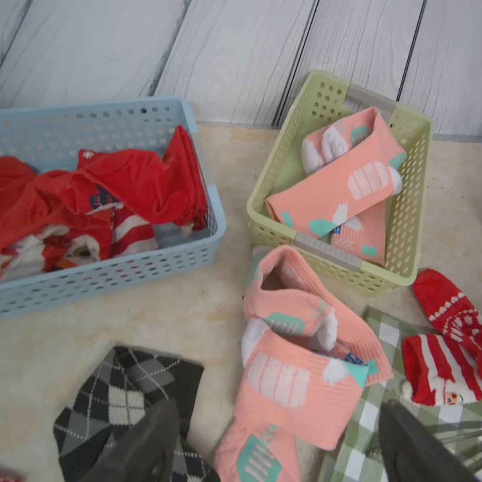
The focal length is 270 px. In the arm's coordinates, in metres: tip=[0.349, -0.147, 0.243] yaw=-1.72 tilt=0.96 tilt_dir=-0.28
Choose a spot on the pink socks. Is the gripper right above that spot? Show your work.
Pink socks: pixel (293, 376)
Spot straight below the gripper: (233, 406)
Gap right in the image ≈ 0.051 m
Gap up in the image ≈ 0.023 m
Image right, in the arm's axes = (cos(yaw), sin(yaw)) = (cos(-1.72), sin(-1.72)) = (-0.149, -0.989)
Image up, in the arm's axes = (-sin(yaw), cos(yaw)) = (0.989, -0.149)
Move = gap right × image right + gap up × image up = 0.051 × (-0.149, -0.989) + 0.023 × (0.989, -0.149) = (0.015, -0.054) m
Target = tip + move = (0.349, -0.147) + (0.015, -0.054) = (0.364, -0.201) m
Length of the move = √(0.015² + (-0.054)²) = 0.056 m
Lined up (within 0.02 m)? 0.056 ≥ 0.02, so no
